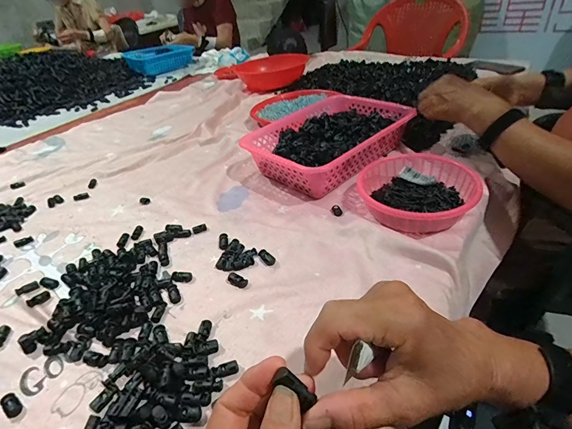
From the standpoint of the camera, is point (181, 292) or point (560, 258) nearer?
point (181, 292)

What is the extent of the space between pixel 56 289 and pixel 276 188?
37.1 centimetres

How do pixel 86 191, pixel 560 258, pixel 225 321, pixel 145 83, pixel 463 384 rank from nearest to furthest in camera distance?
1. pixel 463 384
2. pixel 225 321
3. pixel 560 258
4. pixel 86 191
5. pixel 145 83

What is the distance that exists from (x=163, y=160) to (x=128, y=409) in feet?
1.826

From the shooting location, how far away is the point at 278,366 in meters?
0.200

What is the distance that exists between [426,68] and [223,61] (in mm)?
795

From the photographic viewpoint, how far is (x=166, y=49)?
61.31 inches

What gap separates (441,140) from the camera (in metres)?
0.676

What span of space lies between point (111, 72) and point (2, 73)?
353mm

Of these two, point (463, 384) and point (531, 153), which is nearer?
point (463, 384)

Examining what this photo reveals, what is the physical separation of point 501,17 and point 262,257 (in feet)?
6.421

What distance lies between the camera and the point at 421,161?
22.26 inches

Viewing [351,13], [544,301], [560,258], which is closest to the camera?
[560,258]

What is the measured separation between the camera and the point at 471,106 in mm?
531

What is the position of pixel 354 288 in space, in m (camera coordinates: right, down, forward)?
(0.085, 0.092, 0.413)

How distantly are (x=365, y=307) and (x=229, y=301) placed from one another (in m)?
0.260

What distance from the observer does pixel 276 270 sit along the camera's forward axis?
0.452 metres

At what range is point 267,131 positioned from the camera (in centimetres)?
66.6

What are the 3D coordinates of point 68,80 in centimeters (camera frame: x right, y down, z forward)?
(-80.6, -50.0, 124.0)

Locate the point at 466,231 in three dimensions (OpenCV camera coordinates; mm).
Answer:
(252, 23, 466)

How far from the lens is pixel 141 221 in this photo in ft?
1.888

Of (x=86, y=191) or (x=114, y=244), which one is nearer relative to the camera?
(x=114, y=244)

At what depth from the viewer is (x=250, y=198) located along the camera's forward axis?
1.966 feet
